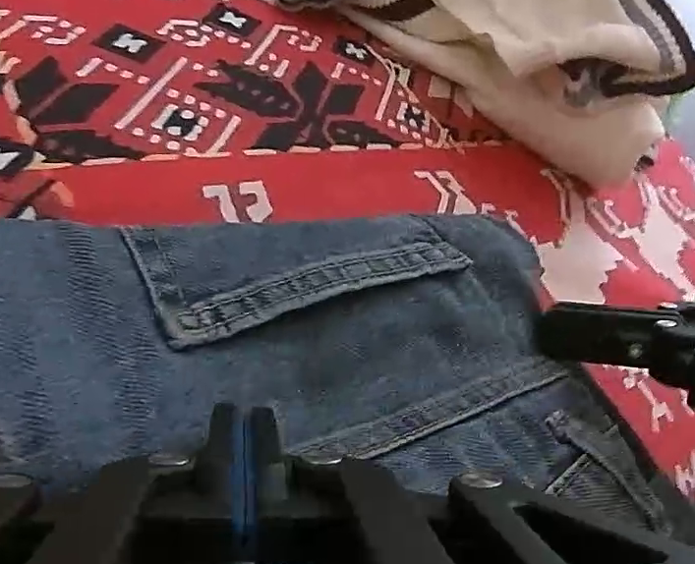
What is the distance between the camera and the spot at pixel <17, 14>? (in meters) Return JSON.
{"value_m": 0.290}
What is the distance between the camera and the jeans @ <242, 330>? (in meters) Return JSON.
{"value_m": 0.193}
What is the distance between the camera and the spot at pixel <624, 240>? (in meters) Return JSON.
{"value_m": 0.416}
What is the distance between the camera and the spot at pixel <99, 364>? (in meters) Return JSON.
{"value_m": 0.164}
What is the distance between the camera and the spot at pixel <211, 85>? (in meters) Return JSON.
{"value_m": 0.321}
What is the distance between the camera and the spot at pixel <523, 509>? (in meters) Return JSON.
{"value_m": 0.090}
